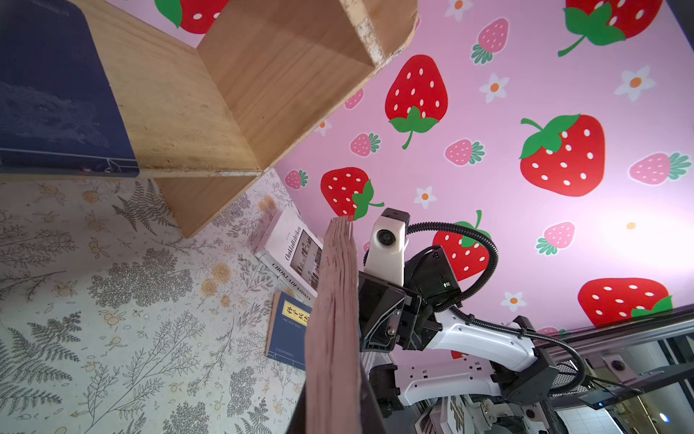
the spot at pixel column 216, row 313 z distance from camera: 437 mm
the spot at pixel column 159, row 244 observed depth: 410 mm
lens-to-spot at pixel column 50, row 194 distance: 325 mm
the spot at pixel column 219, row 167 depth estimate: 296 mm
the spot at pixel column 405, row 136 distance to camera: 713 mm
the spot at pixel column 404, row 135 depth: 713 mm
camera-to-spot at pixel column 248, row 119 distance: 361 mm
